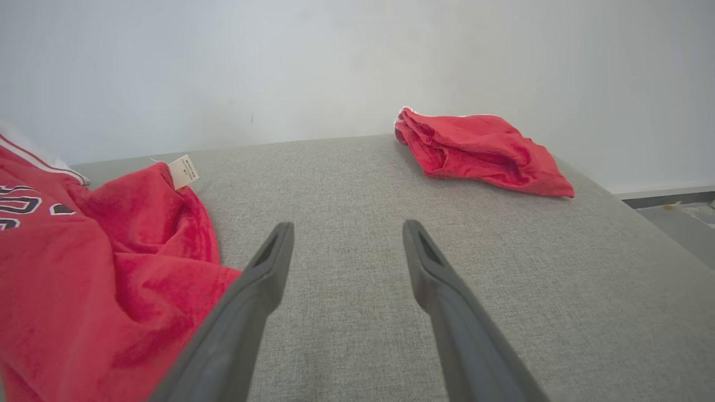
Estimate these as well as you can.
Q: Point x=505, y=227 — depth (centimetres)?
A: Approximately 23.2 centimetres.
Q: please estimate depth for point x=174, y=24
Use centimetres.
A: Somewhere near 45.1 centimetres.
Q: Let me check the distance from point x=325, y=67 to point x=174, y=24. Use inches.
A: roughly 10.6 inches
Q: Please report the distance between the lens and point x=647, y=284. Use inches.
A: Estimated at 7.2 inches.
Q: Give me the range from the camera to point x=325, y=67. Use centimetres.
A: Maybe 50.7 centimetres.
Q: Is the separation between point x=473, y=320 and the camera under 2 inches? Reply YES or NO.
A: NO
